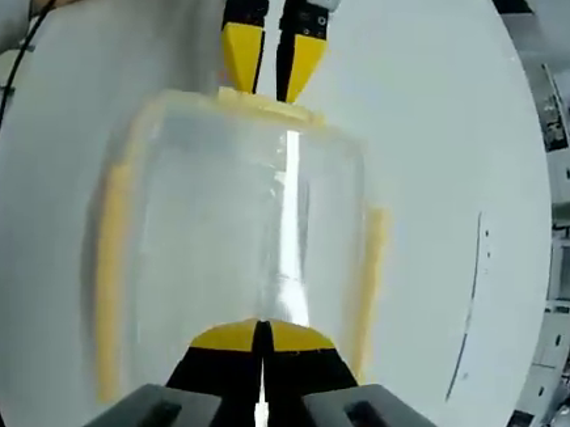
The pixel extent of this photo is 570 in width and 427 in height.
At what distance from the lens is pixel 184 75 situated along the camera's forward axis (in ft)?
0.64

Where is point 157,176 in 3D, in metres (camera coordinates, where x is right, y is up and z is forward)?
(-0.092, 0.027, 0.185)

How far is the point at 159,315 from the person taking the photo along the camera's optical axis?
0.18m

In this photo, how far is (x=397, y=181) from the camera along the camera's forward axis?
275 millimetres

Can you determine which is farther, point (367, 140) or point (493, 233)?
point (493, 233)

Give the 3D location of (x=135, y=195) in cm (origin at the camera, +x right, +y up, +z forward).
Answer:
(-10.7, 1.2, 17.8)

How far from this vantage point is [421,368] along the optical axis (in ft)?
0.93

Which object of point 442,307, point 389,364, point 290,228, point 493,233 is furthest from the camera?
point 493,233

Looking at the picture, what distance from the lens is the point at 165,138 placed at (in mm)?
189

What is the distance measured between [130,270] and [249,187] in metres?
0.11

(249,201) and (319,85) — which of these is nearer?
(249,201)

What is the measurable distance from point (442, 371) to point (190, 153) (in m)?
0.42

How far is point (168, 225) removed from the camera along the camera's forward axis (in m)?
0.19

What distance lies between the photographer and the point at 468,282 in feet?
1.07

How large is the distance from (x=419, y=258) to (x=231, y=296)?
0.21 meters

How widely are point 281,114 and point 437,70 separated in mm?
353

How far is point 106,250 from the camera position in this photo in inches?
6.55

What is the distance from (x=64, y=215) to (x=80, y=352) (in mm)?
108

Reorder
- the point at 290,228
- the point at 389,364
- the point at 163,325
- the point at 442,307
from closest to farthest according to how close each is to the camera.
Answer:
the point at 163,325
the point at 290,228
the point at 389,364
the point at 442,307

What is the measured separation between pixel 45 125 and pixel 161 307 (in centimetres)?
17.3

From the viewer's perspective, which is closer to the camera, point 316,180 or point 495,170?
point 316,180

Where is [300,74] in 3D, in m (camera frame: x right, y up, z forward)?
(0.011, 0.081, 0.147)

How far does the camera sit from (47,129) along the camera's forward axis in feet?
0.49
